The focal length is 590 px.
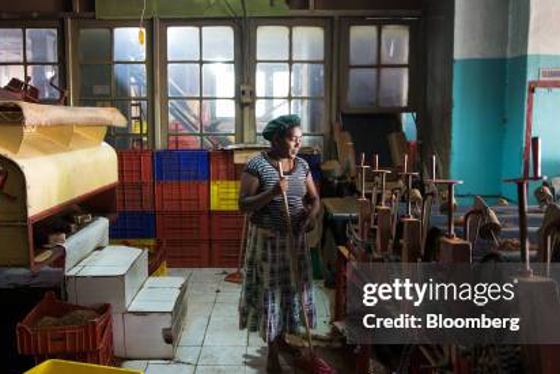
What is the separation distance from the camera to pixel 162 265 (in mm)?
6188

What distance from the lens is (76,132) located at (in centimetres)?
505

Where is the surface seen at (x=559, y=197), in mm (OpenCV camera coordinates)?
(2549, 102, 5396)

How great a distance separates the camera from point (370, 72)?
25.8 feet

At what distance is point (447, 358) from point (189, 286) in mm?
4632

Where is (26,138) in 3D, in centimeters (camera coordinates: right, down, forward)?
(-176, -34, 406)

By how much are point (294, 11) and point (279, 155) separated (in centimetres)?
414

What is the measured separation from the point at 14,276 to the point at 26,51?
3.11 metres

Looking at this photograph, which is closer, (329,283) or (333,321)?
(333,321)

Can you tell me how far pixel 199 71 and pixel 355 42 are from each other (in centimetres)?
210

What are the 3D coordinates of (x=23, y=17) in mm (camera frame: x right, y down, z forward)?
(-3340, -2210, 7699)

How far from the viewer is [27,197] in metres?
3.32

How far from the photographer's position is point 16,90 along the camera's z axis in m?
5.44

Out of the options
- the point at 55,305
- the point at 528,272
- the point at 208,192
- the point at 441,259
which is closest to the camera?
the point at 528,272

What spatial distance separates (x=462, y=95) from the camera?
6.56 m

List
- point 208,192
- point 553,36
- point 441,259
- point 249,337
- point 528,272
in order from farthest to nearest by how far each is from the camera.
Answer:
point 208,192 > point 553,36 > point 249,337 > point 441,259 > point 528,272

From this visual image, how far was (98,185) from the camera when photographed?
5151 mm

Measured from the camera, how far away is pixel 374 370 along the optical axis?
4.15 metres

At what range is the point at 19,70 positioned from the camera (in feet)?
25.9

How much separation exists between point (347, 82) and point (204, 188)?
2.39m

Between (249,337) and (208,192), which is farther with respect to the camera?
(208,192)

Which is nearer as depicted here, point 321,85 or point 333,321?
point 333,321

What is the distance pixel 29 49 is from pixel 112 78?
1.17m
